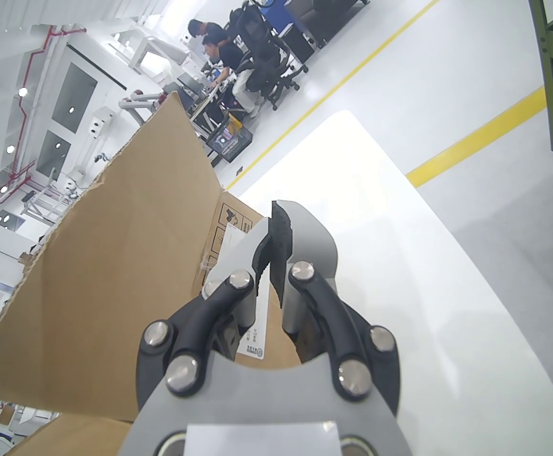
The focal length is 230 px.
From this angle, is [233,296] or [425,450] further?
[425,450]

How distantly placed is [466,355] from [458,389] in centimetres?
2.7

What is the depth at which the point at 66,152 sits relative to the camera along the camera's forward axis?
15.149 feet

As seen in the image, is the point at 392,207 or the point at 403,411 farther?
the point at 392,207

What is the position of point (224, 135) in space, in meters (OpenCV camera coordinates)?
(-0.632, -1.059, 2.595)

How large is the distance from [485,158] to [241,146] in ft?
7.624

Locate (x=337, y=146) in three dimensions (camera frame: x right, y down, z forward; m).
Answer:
(0.113, -0.156, 0.437)

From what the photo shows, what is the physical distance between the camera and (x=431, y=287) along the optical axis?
0.216m

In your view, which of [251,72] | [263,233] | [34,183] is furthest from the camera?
[34,183]

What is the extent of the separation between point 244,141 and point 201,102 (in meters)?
0.763

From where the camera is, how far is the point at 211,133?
257.1cm

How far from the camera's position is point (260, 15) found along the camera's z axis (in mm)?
2457

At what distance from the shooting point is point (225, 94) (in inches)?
110.49

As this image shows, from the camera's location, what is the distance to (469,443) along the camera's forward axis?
15.1cm

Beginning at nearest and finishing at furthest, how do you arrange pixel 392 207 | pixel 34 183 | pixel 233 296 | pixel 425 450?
1. pixel 233 296
2. pixel 425 450
3. pixel 392 207
4. pixel 34 183

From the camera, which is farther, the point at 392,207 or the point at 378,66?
the point at 378,66

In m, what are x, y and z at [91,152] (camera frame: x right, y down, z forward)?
(-4.025, -1.620, 4.688)

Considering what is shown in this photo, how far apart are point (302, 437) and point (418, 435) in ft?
0.670

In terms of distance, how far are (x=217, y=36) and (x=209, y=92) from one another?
2.402 ft

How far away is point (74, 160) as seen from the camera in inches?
185.50

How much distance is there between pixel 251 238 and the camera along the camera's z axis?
0.112 meters

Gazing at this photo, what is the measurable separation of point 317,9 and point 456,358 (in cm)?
328.5

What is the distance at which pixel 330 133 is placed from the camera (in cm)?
47.8
